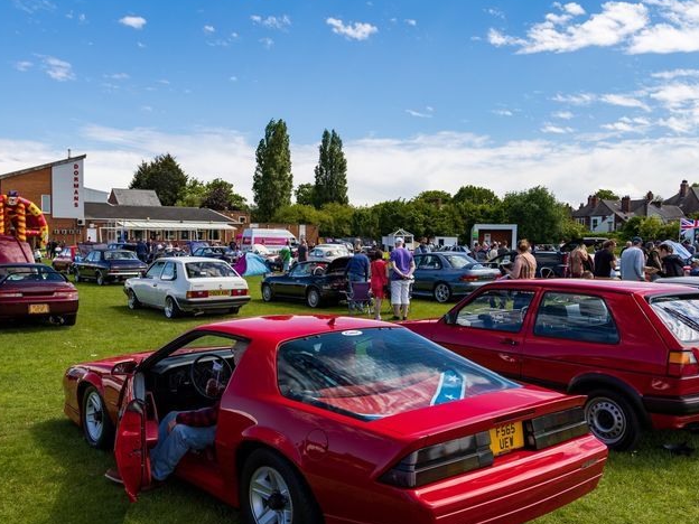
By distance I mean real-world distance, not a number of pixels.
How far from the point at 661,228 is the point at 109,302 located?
171 ft

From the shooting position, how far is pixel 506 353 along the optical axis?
6.41 m

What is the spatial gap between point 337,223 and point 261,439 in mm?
75528

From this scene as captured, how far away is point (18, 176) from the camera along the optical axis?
2077 inches

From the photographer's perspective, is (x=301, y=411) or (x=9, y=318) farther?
(x=9, y=318)

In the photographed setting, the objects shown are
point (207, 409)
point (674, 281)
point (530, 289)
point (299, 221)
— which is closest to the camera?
point (207, 409)

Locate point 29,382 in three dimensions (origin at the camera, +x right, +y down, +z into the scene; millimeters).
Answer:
(-4116, 1551, 7683)

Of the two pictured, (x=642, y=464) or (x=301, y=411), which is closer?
(x=301, y=411)

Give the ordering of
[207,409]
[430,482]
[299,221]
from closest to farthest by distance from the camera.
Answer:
[430,482]
[207,409]
[299,221]

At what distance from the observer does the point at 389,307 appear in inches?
695

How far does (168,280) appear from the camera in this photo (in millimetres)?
14644

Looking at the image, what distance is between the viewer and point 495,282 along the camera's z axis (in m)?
7.05

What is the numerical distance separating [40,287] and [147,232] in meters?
56.6

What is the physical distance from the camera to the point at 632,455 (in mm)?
5517

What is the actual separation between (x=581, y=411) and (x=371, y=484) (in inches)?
61.6

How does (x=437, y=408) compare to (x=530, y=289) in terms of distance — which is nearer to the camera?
(x=437, y=408)

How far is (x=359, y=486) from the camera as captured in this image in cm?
312

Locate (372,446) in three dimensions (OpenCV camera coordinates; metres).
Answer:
(0.11, 0.91, 3.11)

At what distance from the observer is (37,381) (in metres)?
7.76

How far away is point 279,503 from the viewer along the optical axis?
3573mm

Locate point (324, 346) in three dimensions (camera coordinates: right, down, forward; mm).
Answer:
(-162, 530, 3937)

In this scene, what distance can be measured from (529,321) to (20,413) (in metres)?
5.30

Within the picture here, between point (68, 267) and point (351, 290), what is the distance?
20302 millimetres
